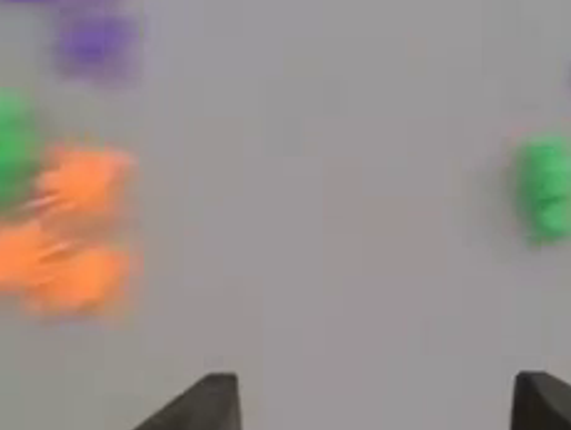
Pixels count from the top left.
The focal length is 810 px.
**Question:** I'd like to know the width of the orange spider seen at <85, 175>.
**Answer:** Approx. 2.4 cm

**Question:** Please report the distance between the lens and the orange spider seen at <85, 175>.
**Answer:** Approx. 24.9 cm

